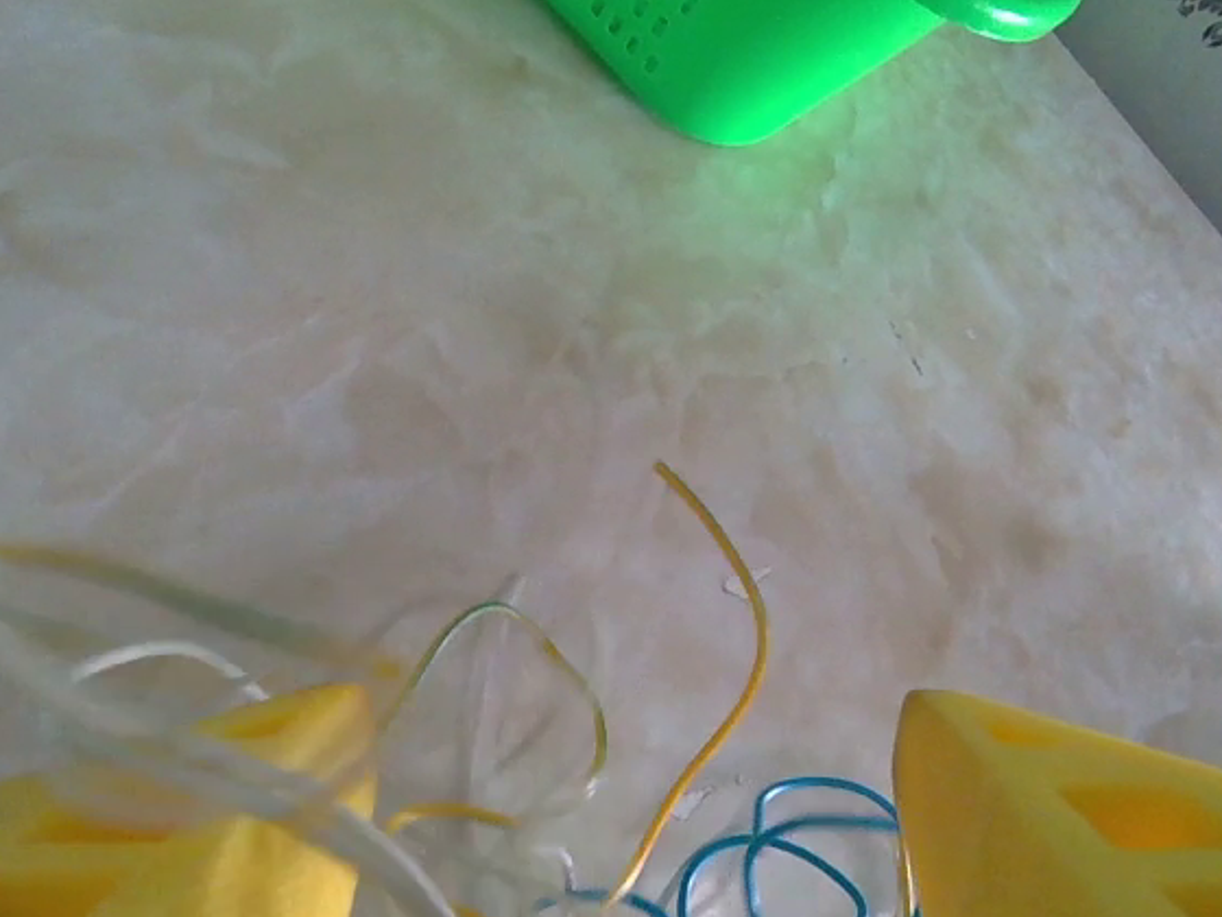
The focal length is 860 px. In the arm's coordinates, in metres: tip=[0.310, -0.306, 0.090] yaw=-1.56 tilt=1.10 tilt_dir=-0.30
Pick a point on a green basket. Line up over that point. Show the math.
Green basket: at (734, 5)
Where the gripper would land: (416, 808)
Error right in the picture ≈ 0.034 m
Error up in the picture ≈ 0.176 m
Picture right, in the arm's axes = (cos(yaw), sin(yaw)) = (cos(-1.56), sin(-1.56)) = (0.011, -1.000)
Picture up, in the arm's axes = (-sin(yaw), cos(yaw)) = (1.000, 0.011)
Move = error right × picture right + error up × picture up = 0.034 × (0.011, -1.000) + 0.176 × (1.000, 0.011) = (0.176, -0.032) m
Target = tip + move = (0.310, -0.306) + (0.176, -0.032) = (0.486, -0.338) m
Length of the move = √(0.176² + (-0.032)²) = 0.179 m
Lined up already (within 0.02 m)? 0.179 ≥ 0.02, so no
